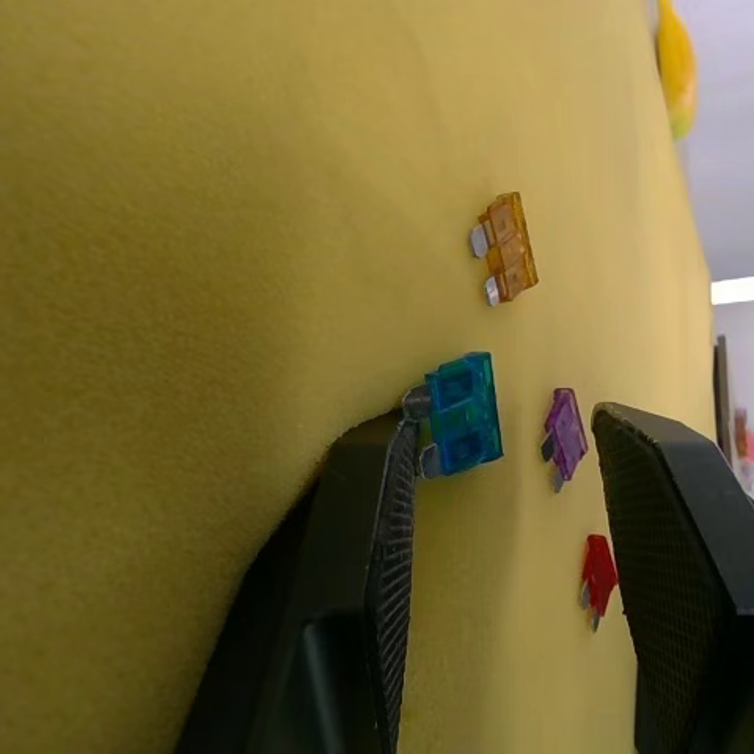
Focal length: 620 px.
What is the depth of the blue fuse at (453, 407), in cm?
9.9
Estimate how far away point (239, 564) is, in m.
0.064
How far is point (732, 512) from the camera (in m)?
0.064
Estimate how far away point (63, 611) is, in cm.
5.1
